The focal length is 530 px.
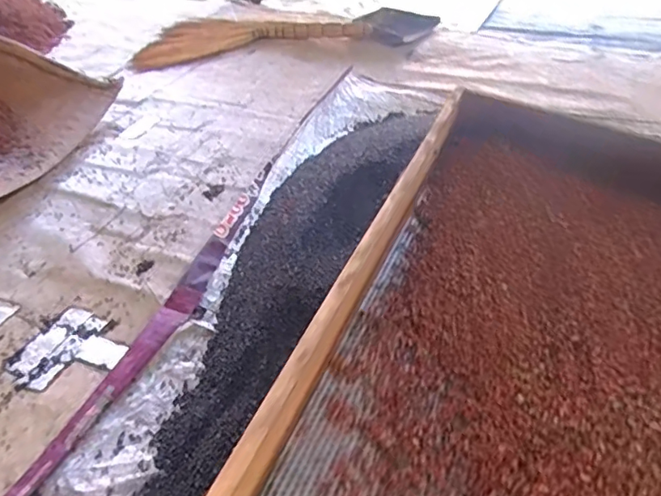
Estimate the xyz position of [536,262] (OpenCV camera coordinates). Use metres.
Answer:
(0.280, 0.020, 0.722)

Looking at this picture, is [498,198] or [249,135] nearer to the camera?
[498,198]

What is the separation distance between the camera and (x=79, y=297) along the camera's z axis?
94.3 centimetres

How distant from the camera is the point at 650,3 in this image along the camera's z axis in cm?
195.1

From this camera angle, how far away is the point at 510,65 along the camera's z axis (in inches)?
62.96

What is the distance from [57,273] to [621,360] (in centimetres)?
91.5

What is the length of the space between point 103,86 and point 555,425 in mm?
1311

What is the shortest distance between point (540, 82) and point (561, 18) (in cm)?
49.9

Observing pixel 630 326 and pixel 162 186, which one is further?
pixel 162 186

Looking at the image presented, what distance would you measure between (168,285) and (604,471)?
0.718 metres

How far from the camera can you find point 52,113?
1.339 meters

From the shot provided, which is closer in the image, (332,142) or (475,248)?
(475,248)

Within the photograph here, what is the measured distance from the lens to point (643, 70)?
1.533 meters

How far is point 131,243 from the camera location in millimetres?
1042

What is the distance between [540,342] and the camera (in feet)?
2.066

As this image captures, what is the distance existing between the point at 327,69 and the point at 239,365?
3.491 feet

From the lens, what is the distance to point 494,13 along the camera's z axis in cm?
191.0

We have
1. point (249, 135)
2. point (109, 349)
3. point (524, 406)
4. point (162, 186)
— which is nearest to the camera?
point (524, 406)

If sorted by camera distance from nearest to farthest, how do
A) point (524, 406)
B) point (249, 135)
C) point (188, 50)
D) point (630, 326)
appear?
point (524, 406)
point (630, 326)
point (249, 135)
point (188, 50)

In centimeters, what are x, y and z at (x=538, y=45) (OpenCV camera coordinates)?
(66.4, -64.6, 169.9)

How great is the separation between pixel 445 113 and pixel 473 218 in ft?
0.552

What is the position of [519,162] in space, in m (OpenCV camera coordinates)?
(0.308, -0.140, 0.868)

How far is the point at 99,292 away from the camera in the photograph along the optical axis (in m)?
0.951
